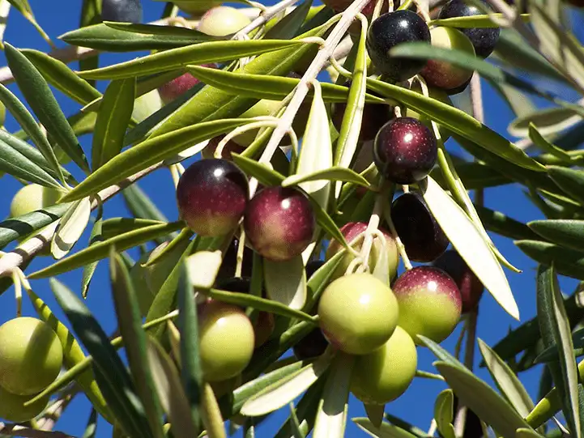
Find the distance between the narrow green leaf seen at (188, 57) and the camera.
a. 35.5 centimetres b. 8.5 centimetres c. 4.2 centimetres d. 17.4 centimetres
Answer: a. 35.5 centimetres
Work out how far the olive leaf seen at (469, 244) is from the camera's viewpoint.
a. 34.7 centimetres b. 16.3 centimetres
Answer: a. 34.7 centimetres
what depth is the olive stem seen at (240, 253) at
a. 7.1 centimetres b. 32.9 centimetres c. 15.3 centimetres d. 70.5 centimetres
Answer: b. 32.9 centimetres
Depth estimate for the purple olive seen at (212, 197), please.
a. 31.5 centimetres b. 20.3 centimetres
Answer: a. 31.5 centimetres
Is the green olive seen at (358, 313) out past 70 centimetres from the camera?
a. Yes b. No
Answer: b. No
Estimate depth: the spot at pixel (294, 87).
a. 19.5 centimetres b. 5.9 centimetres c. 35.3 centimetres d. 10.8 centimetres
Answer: c. 35.3 centimetres
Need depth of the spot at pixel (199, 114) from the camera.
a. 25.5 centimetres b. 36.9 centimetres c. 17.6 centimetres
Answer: b. 36.9 centimetres
